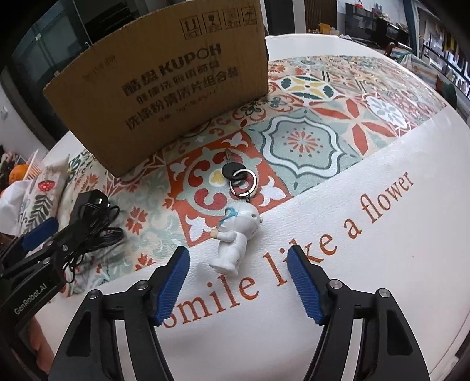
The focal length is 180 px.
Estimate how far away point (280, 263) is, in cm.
12.0
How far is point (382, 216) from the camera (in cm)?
11.9
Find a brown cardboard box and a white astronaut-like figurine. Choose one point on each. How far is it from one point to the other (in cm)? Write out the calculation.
Brown cardboard box: at (190, 61), depth ≈ 13.1 cm
White astronaut-like figurine: at (238, 225), depth ≈ 11.2 cm
Offset across the image ≈ 15.7 cm
Depth offset = 13.1 − 11.2 = 1.9 cm
Total distance = √(offset across the image² + depth offset²) = √(15.7² + 1.9²) = 15.8 cm
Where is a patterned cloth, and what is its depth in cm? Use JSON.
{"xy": [328, 111], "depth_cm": 18.6}
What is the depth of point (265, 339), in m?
0.096
